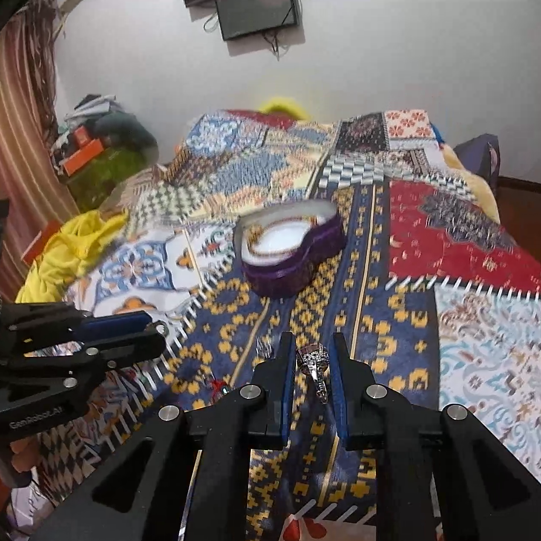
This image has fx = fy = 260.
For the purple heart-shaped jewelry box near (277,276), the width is 9.1 cm.
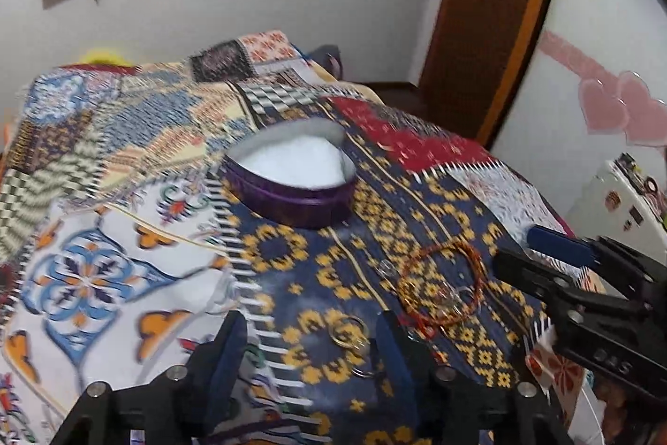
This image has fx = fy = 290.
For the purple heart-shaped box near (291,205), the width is 8.8 cm.
